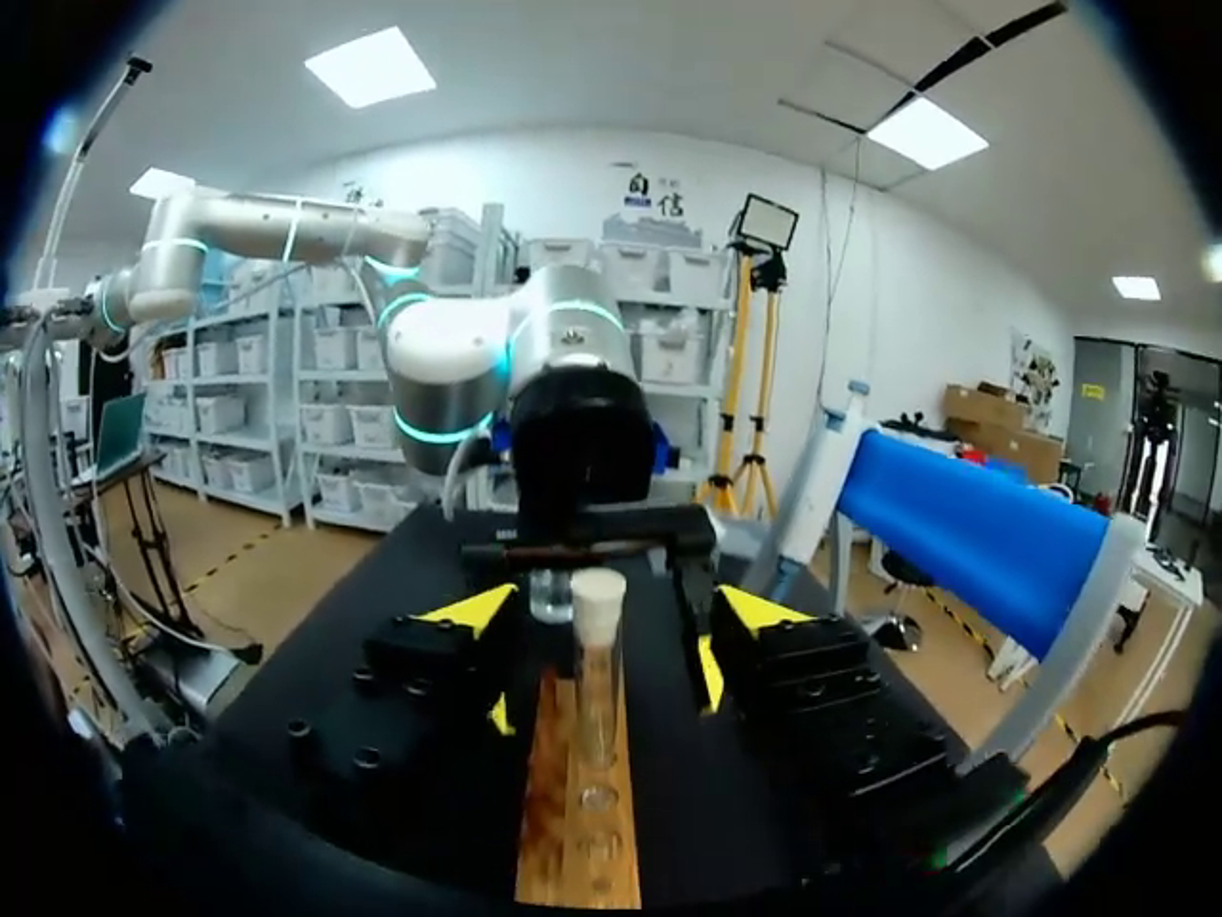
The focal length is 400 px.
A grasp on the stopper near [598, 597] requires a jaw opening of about 2 centimetres.
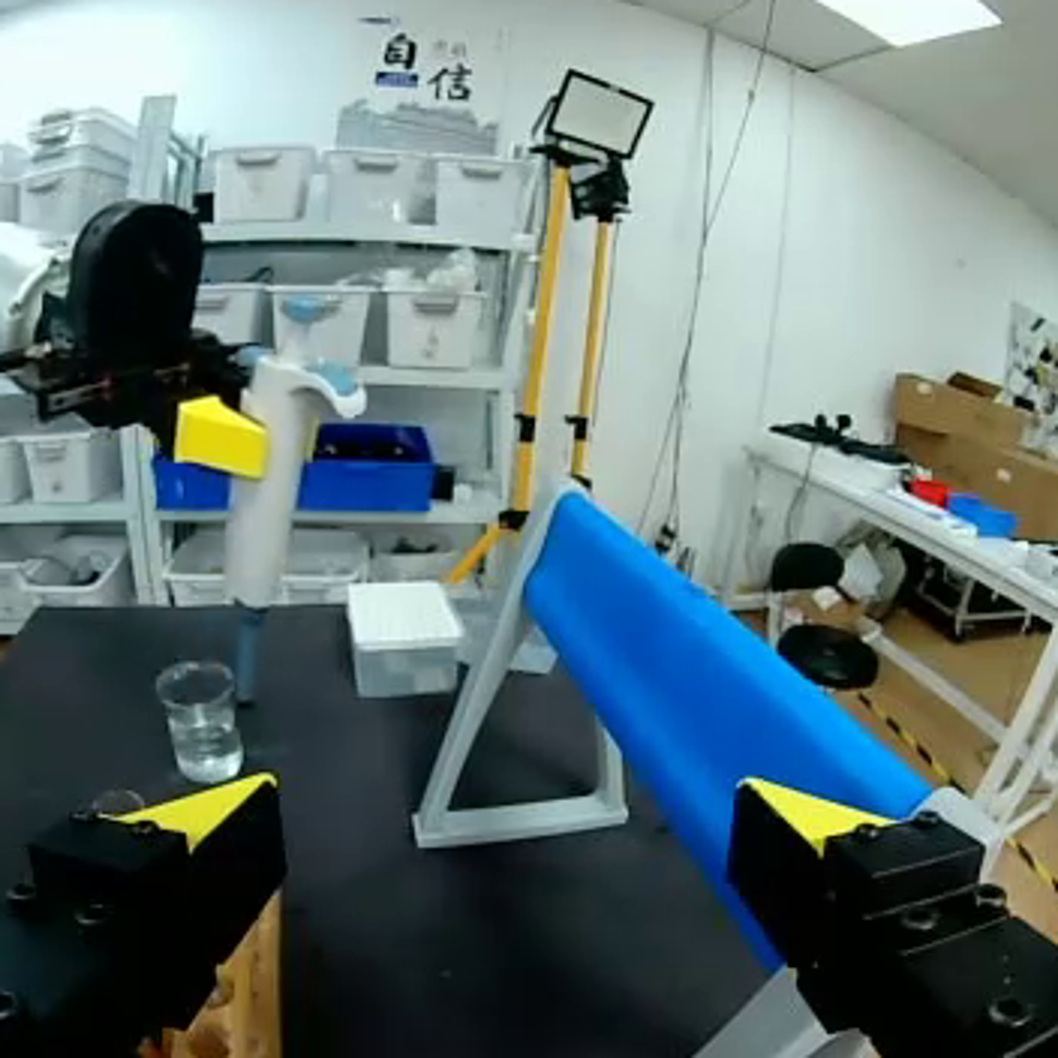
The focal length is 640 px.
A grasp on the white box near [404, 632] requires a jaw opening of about 11 centimetres.
